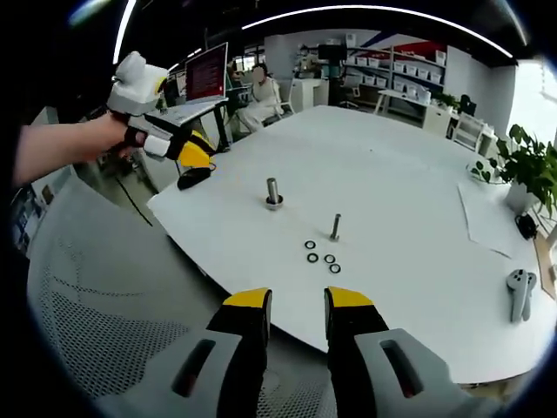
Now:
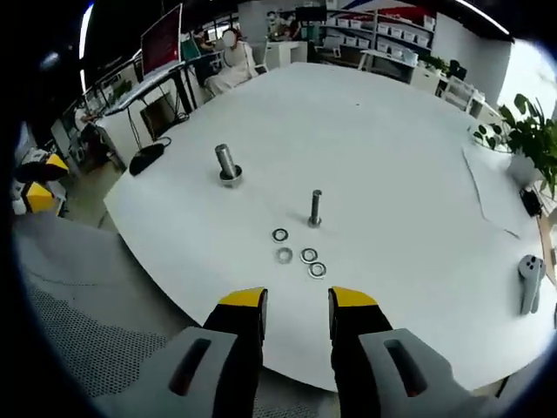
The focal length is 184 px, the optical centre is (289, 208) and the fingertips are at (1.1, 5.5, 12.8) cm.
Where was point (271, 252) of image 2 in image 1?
[302, 255]
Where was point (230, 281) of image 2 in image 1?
[268, 277]
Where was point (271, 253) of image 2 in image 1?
[303, 256]
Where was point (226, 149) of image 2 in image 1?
[275, 181]
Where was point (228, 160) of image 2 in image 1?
[275, 190]
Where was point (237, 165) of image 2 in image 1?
[279, 195]
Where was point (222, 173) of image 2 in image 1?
[268, 199]
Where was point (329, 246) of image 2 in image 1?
[343, 254]
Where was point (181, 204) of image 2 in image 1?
[231, 218]
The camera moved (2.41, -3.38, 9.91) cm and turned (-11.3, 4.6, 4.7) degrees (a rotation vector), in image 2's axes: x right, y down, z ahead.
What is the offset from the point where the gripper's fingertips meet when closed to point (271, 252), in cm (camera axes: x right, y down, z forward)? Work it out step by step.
Same point in image 1: (302, 255)
Lens distortion: small
Without the rotation = (302, 255) rotated by (11.3, -4.6, -4.7) degrees = (289, 217)
Parallax in y = 217 − 252 = -35 px
Pixels from centre = 217 − 208 = 9 px
Depth = (focal length × move down − pixels from centre × move ahead) ÷ parallax = (184 × (-3.38) − 9 × 9.91) ÷ (-35) = (-621.92 − 89.19) ÷ (-35) = -711.11 ÷ (-35) = 20.3 cm
Right of the camera ≈ -2.1 cm
Down from the camera ≈ 5.0 cm
From the fingertips = (right, down, depth) − fingertips = (-2.1, 5.0, 20.3) − (1.1, 5.5, 12.8) = (-3.2, -0.5, 7.5) cm
If I closed now, would that point be between the fingertips? no
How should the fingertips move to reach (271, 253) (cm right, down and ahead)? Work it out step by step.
Same point in image 1: (303, 256)
Lens distortion: small
Without the rotation = (303, 256) rotated by (11.3, -4.6, -4.7) degrees = (290, 218)
Parallax in y = 218 − 253 = -35 px
Pixels from centre = 218 − 208 = 10 px
Depth = (focal length × move down − pixels from centre × move ahead) ÷ parallax = (184 × (-3.38) − 10 × 9.91) ÷ (-35) = (-621.92 − 99.1) ÷ (-35) = -721.02 ÷ (-35) = 20.6 cm
Right of the camera ≈ -2.1 cm
Down from the camera ≈ 5.2 cm
From the fingertips = (right, down, depth) − fingertips = (-2.1, 5.2, 20.6) − (1.1, 5.5, 12.8) = (-3.2, -0.3, 7.8) cm
If I closed now, would that point be between the fingertips? no
